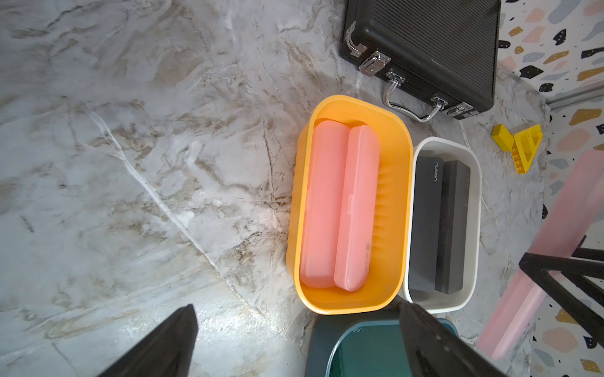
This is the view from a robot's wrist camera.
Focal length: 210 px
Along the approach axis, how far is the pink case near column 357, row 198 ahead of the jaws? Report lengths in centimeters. ~19.5 centimeters.
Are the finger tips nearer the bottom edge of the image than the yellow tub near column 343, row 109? Yes.
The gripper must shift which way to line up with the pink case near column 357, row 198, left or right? Right.
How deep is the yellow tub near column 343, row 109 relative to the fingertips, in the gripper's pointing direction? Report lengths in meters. ~0.227 meters.
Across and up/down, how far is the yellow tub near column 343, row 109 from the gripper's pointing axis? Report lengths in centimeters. 5.7 centimeters right and 5.9 centimeters up.
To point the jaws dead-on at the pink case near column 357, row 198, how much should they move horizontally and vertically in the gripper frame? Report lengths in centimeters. 8.1 centimeters right and 4.5 centimeters down.
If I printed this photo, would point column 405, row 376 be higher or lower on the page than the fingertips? Lower.
